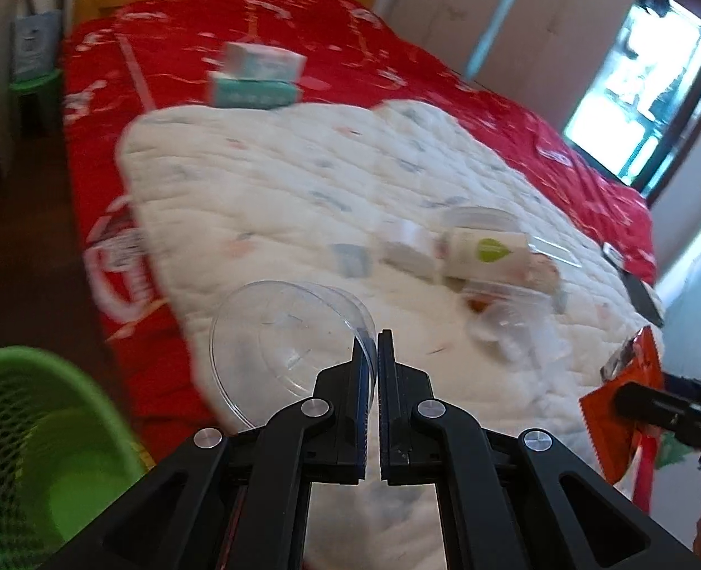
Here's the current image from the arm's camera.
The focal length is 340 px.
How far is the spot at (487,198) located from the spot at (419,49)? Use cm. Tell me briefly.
Around 132.9 centimetres, point to point.
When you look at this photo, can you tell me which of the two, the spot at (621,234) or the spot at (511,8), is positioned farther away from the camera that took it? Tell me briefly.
The spot at (511,8) is further.
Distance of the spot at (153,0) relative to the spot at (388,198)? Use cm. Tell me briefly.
Somewhere around 141.0 centimetres.
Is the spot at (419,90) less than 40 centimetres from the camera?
no
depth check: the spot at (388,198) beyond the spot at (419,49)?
no
